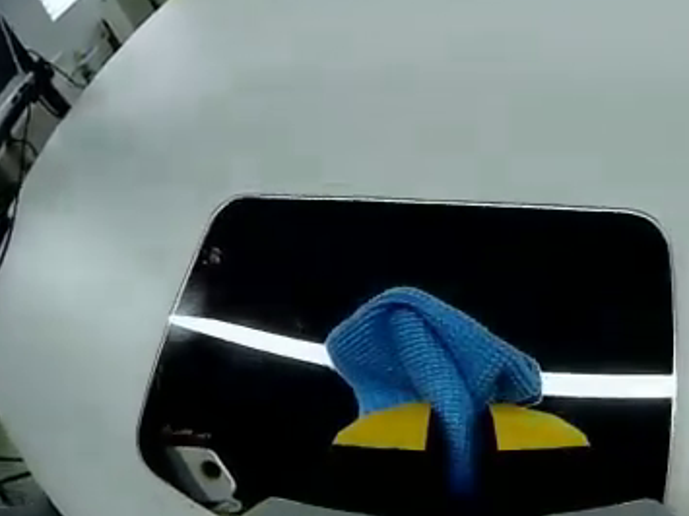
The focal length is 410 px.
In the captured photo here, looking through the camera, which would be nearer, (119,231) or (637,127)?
(637,127)

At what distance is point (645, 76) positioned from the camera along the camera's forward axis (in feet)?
0.547

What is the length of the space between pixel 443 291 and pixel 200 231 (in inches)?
6.06

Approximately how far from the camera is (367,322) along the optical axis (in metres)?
0.121

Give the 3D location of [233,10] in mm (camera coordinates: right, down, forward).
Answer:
(-157, -301, 435)

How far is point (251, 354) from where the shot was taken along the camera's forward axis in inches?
7.01

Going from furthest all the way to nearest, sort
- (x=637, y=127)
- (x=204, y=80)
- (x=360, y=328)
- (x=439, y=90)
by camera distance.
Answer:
1. (x=204, y=80)
2. (x=439, y=90)
3. (x=637, y=127)
4. (x=360, y=328)

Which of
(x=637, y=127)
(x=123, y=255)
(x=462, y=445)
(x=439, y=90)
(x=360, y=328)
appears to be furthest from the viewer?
(x=123, y=255)

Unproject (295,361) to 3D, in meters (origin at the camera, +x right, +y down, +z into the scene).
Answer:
(-0.021, 0.043, 0.167)

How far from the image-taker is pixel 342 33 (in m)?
0.294

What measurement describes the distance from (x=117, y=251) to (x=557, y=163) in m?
0.291

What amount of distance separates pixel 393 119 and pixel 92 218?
277mm

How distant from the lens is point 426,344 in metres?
0.108

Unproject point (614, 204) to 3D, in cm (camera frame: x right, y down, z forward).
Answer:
(11.3, -2.2, 14.5)

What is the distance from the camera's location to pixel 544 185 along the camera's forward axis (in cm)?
16.3

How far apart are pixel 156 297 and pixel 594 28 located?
0.328 meters

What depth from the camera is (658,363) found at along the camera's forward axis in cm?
10.7

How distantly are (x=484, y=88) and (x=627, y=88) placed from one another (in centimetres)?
8.4

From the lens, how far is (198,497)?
155 millimetres

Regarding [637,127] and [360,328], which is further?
[637,127]

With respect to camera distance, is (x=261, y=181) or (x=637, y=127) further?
(x=261, y=181)

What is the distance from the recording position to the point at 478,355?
101 millimetres

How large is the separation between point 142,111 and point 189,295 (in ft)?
0.899
